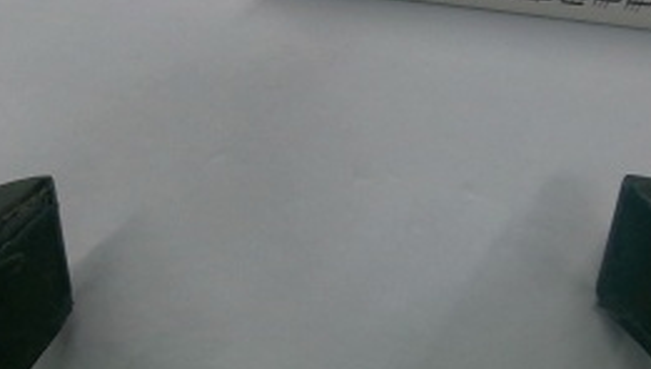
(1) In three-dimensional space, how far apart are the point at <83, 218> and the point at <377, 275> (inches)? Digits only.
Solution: 2.2
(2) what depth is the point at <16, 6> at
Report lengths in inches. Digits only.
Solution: 4.8
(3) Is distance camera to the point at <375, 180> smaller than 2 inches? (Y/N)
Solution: N
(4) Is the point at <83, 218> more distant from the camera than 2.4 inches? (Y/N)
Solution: Y
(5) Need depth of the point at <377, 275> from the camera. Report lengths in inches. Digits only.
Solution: 3.9
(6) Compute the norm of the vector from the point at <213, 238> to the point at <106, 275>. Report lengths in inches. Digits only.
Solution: 0.8
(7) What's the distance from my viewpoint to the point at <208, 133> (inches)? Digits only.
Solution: 4.3
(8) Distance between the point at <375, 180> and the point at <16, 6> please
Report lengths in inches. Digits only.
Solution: 3.7
